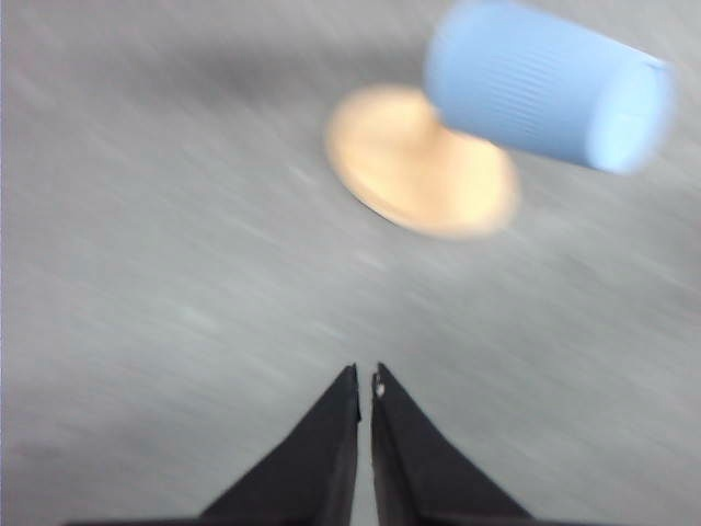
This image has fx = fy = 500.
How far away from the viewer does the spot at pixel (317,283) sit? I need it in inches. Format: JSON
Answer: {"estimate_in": 13.3}
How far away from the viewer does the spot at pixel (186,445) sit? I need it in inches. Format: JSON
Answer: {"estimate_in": 10.3}
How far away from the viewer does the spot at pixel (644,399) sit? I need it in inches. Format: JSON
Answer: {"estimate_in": 13.3}
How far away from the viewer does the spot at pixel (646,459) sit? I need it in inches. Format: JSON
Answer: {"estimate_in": 12.3}
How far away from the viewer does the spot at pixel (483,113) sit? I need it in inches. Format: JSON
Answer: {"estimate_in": 10.9}
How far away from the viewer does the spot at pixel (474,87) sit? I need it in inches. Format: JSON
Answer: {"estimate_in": 10.8}
